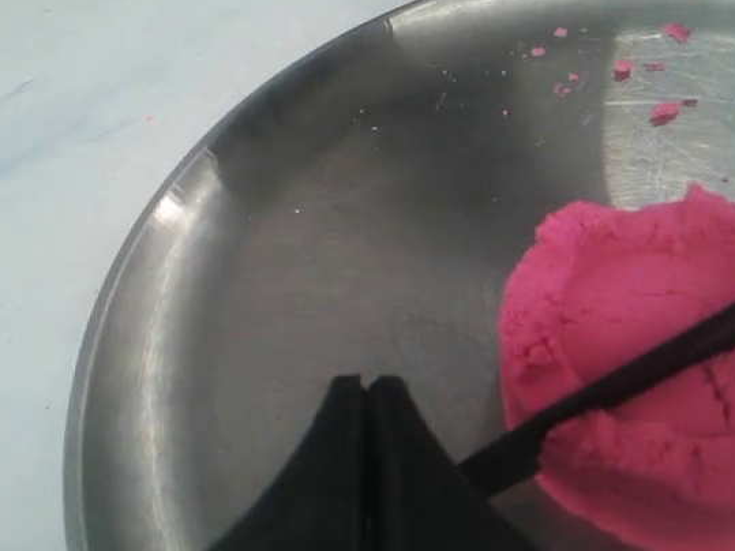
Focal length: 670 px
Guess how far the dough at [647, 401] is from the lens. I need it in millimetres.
124 mm
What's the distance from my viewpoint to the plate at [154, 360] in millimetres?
174 mm
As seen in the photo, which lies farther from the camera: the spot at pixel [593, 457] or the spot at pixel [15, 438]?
the spot at pixel [15, 438]
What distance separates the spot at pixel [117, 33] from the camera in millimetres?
313 mm
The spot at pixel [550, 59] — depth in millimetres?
226 mm
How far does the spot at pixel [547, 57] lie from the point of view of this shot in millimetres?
227 mm
